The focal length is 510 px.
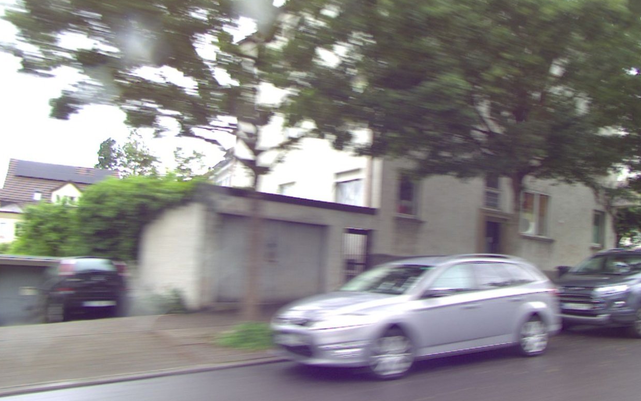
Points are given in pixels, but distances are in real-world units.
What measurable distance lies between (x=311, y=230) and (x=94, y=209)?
6405 mm

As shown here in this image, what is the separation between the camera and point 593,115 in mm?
12995

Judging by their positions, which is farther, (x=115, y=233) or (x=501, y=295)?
(x=115, y=233)

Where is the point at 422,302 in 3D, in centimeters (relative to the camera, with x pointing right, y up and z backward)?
(131, -128, -662)

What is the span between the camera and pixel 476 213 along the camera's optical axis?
665 inches

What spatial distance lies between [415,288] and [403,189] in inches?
500

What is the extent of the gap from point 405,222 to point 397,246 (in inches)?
28.5

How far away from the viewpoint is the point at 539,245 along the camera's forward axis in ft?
62.1

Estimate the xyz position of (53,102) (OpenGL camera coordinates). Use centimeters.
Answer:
(-411, 145, -776)

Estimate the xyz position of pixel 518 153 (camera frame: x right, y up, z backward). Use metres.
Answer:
(4.61, 1.05, -12.38)

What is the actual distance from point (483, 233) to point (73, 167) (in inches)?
1800

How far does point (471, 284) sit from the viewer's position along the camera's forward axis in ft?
23.8

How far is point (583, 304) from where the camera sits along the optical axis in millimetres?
9859

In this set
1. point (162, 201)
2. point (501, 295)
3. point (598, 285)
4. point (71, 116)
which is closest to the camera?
point (501, 295)

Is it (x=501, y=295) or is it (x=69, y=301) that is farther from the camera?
(x=69, y=301)

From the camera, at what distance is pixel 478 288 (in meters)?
7.24

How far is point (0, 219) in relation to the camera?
44.1 metres

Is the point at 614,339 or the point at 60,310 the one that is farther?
the point at 60,310

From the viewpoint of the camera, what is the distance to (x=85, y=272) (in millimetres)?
11427

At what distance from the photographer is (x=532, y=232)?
1871 centimetres

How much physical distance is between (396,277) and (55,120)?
6219mm

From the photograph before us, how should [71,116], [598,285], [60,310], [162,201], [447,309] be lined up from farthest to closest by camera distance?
[162,201], [60,310], [598,285], [71,116], [447,309]

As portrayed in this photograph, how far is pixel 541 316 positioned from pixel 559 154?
648 centimetres
